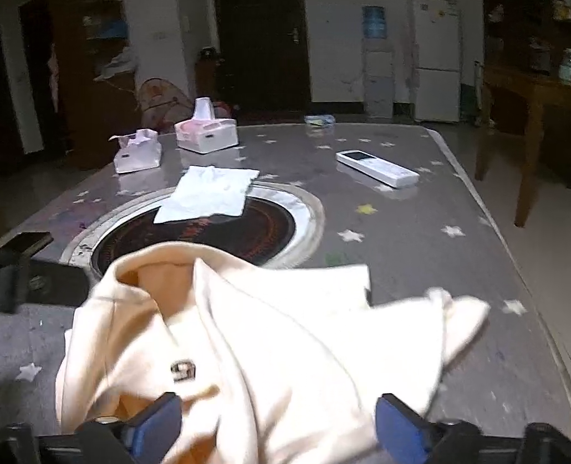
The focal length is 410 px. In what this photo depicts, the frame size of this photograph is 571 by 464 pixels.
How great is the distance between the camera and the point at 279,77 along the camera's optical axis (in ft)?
15.330

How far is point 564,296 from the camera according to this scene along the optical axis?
1402 mm

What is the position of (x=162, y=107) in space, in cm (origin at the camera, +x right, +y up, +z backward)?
(-123.6, 131.3, -398.5)

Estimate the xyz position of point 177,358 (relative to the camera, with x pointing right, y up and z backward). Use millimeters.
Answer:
(-62, -70, -220)

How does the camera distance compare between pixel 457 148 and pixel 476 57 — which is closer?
pixel 457 148

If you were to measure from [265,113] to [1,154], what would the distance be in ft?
10.365

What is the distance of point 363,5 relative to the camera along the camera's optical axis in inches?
164.04

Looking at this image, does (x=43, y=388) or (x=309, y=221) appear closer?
(x=43, y=388)

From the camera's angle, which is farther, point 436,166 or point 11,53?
point 11,53

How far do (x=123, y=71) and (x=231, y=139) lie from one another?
3659 millimetres

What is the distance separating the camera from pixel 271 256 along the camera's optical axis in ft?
1.323

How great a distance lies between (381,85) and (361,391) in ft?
15.634

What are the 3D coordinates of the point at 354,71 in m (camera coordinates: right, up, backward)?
(0.796, 1.894, -4.534)

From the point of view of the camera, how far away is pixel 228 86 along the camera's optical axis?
4.650 meters

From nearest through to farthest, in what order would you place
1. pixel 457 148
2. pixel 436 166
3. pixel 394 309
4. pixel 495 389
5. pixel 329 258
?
1. pixel 495 389
2. pixel 394 309
3. pixel 329 258
4. pixel 436 166
5. pixel 457 148

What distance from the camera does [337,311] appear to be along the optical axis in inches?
11.02

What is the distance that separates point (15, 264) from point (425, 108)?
4.557 meters

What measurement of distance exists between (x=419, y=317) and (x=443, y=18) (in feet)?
14.705

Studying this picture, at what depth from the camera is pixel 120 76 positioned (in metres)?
3.747

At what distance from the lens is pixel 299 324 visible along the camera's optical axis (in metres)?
0.249

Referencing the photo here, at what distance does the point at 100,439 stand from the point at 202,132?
0.754 meters

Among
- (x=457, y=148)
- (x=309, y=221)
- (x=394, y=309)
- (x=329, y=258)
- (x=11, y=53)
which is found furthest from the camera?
(x=11, y=53)

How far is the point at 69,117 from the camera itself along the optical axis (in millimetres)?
3456
